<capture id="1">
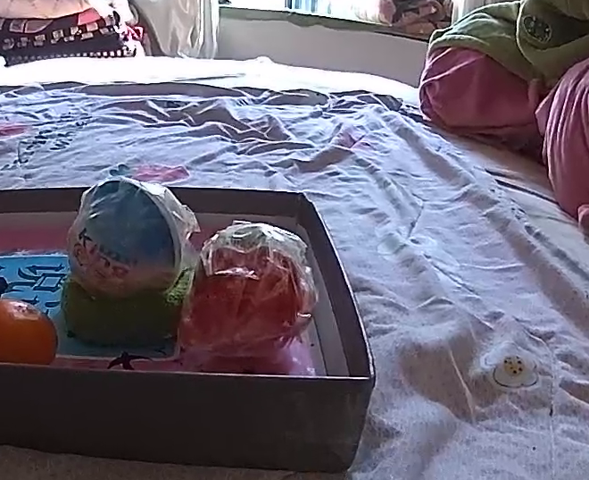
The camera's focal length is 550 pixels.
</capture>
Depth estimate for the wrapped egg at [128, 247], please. 207mm
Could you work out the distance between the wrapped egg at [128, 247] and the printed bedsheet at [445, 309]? 177mm
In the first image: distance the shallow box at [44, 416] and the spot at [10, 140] 492mm
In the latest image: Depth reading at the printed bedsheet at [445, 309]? 296mm
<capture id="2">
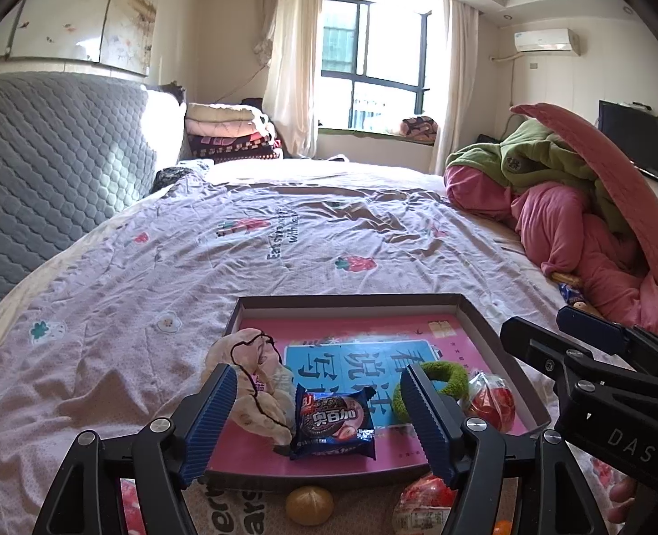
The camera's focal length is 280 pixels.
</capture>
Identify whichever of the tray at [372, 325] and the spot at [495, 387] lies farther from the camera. The tray at [372, 325]
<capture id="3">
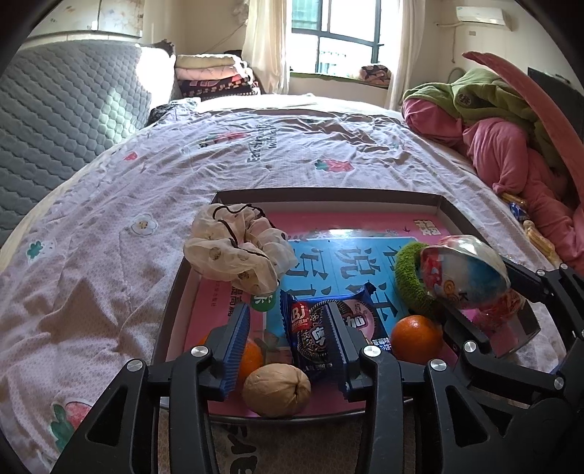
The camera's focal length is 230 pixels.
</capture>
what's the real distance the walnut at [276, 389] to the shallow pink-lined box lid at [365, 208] 233mm
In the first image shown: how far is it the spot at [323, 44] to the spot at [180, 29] 772mm
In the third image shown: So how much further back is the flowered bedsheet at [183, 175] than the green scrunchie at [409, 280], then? 168mm
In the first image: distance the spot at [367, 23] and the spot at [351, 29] 105mm
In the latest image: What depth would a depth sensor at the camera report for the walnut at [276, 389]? 87mm
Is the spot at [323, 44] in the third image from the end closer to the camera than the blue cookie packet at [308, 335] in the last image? No
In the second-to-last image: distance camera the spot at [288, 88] 2157mm
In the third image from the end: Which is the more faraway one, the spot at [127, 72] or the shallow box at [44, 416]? The spot at [127, 72]
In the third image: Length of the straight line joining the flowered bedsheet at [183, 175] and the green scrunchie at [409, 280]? 350mm
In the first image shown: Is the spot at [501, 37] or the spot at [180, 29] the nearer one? The spot at [501, 37]
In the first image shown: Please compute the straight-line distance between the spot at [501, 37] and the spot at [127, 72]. 820mm
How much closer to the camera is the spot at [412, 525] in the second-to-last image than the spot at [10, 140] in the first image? 454mm
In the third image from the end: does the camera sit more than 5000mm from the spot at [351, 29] No
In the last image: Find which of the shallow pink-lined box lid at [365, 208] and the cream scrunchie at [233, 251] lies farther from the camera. The shallow pink-lined box lid
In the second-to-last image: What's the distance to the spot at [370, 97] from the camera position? 3073mm
